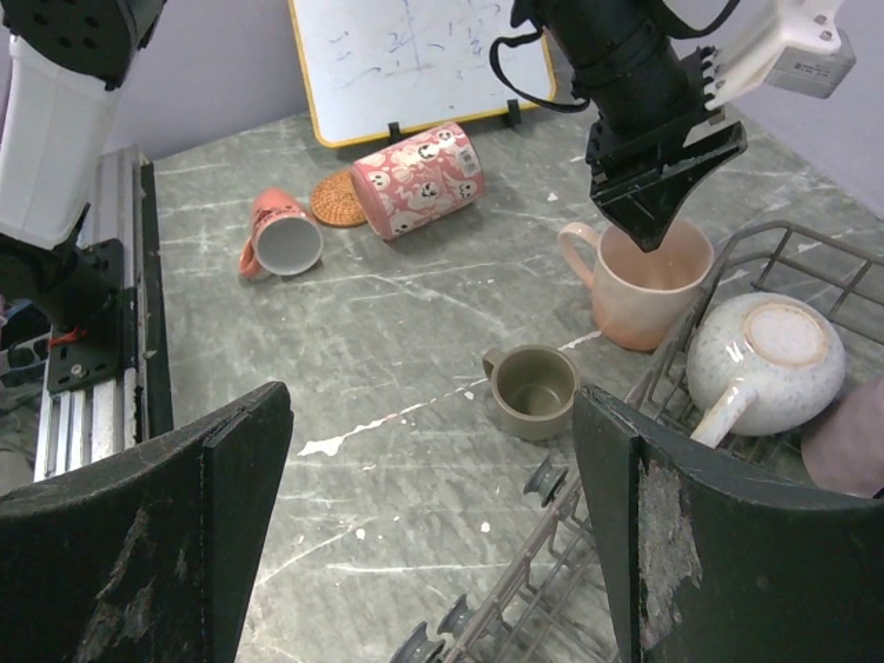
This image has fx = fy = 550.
| the mauve cup at x=421, y=178 grasp width | 83 millimetres |
| closer one (the mauve cup at x=421, y=178, the whiteboard) | the mauve cup |
| estimated depth of the coaster | 624 millimetres |
